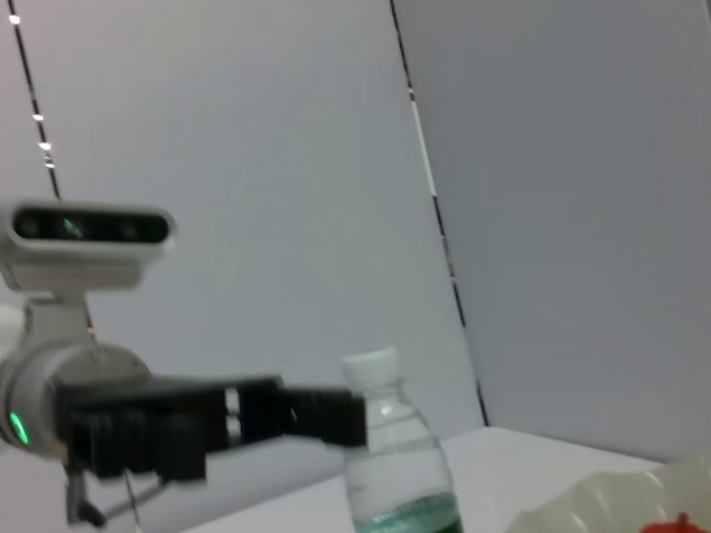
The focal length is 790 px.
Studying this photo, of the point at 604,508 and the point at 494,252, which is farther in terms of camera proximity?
the point at 494,252

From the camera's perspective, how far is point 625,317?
695 mm

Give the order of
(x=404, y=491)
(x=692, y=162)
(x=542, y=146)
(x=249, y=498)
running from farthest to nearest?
1. (x=249, y=498)
2. (x=542, y=146)
3. (x=692, y=162)
4. (x=404, y=491)

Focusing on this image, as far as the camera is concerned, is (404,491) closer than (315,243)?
Yes

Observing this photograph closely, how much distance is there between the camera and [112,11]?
0.82 meters

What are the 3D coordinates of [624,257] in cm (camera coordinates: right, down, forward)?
(23.0, -0.8, 68.0)

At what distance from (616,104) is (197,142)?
426 mm

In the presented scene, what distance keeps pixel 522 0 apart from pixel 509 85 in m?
0.08

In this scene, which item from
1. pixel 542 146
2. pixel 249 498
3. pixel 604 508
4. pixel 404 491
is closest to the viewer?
pixel 404 491

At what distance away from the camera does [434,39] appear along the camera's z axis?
0.86m

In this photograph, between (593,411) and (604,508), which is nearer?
(604,508)

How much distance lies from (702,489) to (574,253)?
281 mm

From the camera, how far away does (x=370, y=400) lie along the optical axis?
1.433ft

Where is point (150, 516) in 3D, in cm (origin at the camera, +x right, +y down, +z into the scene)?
(-21.0, 25.7, 81.1)

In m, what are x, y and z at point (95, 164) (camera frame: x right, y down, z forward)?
(-0.265, -0.104, 0.806)

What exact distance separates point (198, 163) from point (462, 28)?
0.31 meters

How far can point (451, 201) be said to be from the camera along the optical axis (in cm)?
90.3

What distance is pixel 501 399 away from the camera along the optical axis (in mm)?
900

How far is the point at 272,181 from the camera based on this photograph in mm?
866

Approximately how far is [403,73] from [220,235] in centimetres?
28.8

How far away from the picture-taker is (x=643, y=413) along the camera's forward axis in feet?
2.30

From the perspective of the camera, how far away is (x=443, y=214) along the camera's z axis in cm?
92.3

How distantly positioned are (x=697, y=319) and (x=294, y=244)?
42.2 cm
